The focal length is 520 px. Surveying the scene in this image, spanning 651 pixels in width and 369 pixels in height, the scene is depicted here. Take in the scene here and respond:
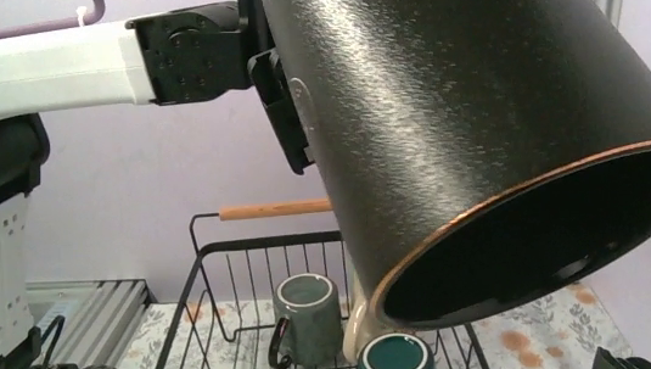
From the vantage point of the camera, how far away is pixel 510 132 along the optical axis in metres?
0.09

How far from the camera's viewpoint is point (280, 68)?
243 mm

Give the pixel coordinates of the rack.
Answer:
[206, 311]

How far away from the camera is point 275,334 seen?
64.5 cm

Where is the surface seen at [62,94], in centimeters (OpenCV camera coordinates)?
(-18.6, -6.3, 38.4)

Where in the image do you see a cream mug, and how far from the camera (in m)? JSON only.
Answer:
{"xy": [360, 329], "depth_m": 0.622}

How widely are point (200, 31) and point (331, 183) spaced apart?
0.24 m

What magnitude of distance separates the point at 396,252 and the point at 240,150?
73.2 cm

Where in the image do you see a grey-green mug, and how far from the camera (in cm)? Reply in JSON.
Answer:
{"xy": [308, 320], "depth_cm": 64.4}

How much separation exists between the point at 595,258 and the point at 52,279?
0.99 m

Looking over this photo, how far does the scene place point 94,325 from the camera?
822mm

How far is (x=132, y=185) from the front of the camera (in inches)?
33.62

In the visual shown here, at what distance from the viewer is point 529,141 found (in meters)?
0.09

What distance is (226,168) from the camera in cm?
82.8

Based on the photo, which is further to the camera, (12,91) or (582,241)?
(12,91)

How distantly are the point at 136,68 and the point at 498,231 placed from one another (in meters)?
0.28

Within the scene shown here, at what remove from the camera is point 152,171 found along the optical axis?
84.0cm

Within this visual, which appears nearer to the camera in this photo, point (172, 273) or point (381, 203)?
point (381, 203)

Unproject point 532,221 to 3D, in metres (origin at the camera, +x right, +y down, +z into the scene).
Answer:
(0.059, 0.010, 0.145)

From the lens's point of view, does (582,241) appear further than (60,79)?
No
